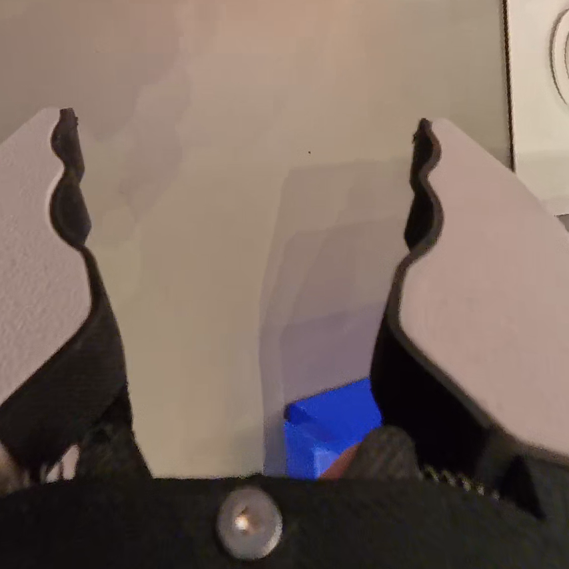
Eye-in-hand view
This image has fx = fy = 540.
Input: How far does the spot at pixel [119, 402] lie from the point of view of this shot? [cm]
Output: 25.6 cm
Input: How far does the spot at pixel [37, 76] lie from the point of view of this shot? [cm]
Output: 21.0 cm
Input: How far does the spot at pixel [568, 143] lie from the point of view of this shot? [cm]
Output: 40.2 cm
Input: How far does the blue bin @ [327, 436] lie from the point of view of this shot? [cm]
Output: 26.7 cm
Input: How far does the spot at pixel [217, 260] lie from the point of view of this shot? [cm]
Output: 27.3 cm
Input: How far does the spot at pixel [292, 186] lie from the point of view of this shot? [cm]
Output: 28.7 cm
